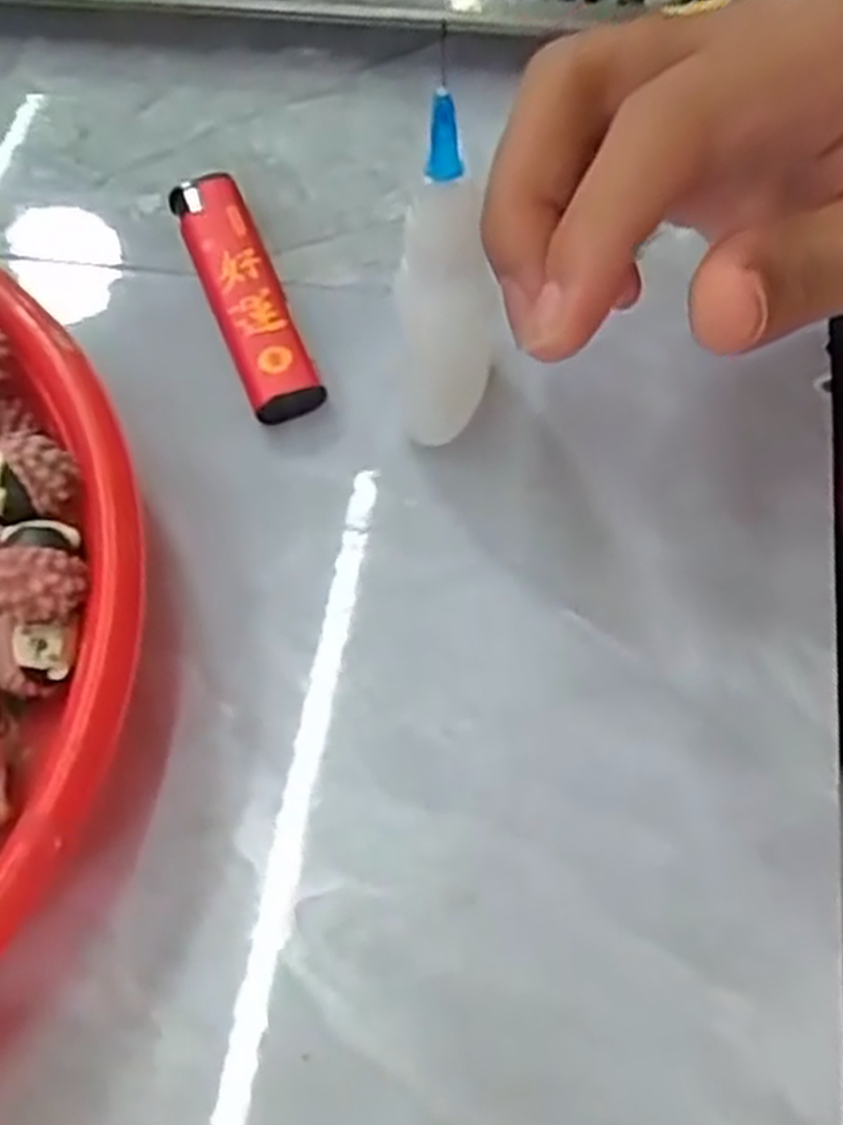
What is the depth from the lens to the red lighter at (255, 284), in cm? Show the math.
Edges: (197, 176), (298, 417)
Physical size across the line of sight ≈ 6.8 cm
Size in pixels = √((298 − 197)² + (417 − 176)²) = 261 px
Focal length ≈ 1050 px
Distance = focal length × physical size ÷ size in pixels = 1050 × 6.8 ÷ 261 = 27.4 cm
